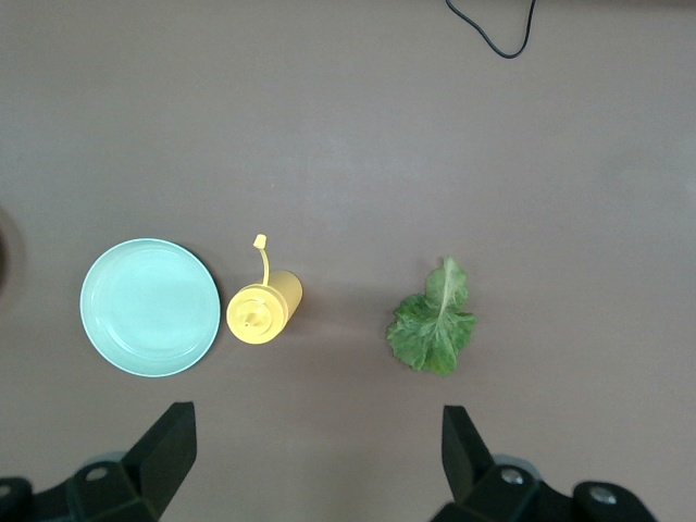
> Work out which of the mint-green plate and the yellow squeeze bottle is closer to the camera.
the yellow squeeze bottle
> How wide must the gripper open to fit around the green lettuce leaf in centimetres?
10.9 centimetres
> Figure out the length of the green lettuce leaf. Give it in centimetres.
15.9 centimetres
